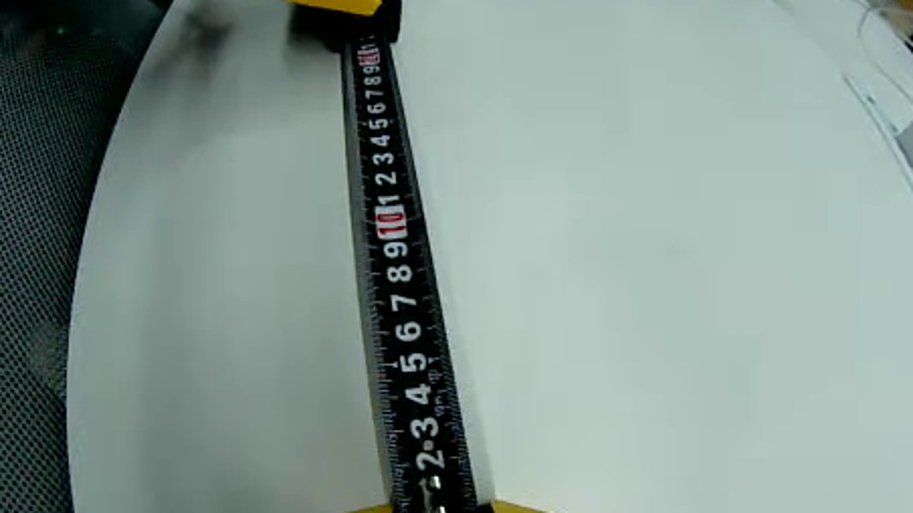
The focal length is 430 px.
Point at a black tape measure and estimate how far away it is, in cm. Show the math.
Location: (409, 360)
Edge pixels: (361, 294), (434, 280)
Size in the image = sqrt((434 - 361)^2 + (294 - 280)^2) = 74 px
Physical size: about 2.3 cm
Distance from the camera = focal length * physical size / size in the image = 430 * 2.3 / 74 = 13.4 cm
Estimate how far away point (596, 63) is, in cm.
19.4
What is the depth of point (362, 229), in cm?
14.1
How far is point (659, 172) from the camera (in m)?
0.17
